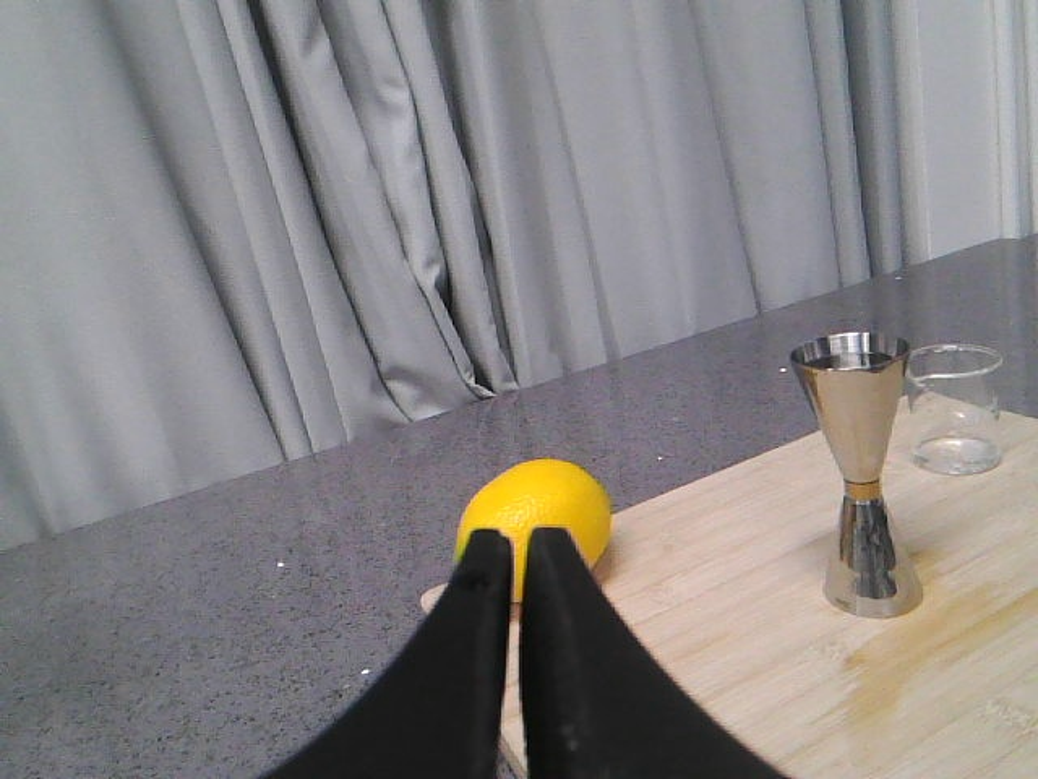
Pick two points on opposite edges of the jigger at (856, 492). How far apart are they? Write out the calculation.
True size: about 12.2 cm
Edges: (847, 333), (864, 616)
Size in pixels = sqrt((864 - 847)^2 + (616 - 333)^2) = 284 px
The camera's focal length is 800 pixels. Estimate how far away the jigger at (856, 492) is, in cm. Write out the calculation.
Depth = focal length * true size / size in pixels = 800 * 12.2 / 284 = 34.4 cm
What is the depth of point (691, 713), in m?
0.07
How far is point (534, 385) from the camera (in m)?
0.81
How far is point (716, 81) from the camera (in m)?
0.85
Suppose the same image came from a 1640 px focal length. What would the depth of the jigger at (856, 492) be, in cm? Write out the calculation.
Depth = focal length * true size / size in pixels = 1640 * 12.2 / 284 = 70.5 cm
